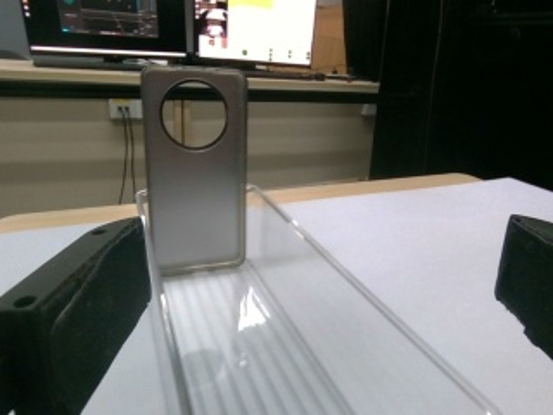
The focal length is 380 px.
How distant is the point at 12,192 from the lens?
130.0 centimetres

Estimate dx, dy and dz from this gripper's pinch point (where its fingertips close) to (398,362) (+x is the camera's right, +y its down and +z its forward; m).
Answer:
(0.043, 0.063, 0.056)

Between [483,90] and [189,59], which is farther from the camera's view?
[189,59]

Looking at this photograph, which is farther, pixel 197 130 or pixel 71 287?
pixel 197 130

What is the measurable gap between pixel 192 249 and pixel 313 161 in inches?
62.34

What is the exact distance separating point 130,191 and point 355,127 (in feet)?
3.675

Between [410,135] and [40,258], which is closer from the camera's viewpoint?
[40,258]

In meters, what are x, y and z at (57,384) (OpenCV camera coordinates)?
(-0.036, 0.029, 0.061)

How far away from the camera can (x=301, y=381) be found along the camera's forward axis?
0.229 meters

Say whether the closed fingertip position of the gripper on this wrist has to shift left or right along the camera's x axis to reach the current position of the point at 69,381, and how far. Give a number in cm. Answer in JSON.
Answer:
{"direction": "left", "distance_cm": 4.8}

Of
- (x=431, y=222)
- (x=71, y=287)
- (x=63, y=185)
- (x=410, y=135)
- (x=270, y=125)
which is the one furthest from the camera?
(x=270, y=125)

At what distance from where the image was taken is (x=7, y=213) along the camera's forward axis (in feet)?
4.316

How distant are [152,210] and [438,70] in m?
1.441

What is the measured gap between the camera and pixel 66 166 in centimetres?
134.9

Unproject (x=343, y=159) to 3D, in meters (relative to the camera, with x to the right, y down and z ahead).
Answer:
(0.347, -0.247, 1.947)

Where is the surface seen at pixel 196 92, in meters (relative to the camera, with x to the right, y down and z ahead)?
(-0.234, -0.336, 1.100)

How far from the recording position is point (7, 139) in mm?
1240

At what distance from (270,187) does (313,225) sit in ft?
4.503

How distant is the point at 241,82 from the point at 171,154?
0.254 ft

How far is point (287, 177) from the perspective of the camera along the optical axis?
1.827 meters

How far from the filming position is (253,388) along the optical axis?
22.3cm

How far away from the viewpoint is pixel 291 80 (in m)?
1.703

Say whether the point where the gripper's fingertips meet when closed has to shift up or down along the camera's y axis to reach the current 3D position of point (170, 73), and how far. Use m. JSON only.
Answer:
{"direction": "up", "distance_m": 0.103}

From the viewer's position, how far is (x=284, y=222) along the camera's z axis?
10.64 inches

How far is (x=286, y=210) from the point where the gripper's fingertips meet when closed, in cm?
36.0

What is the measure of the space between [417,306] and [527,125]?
1299mm

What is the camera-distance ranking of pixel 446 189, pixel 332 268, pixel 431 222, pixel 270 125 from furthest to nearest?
pixel 270 125
pixel 446 189
pixel 431 222
pixel 332 268
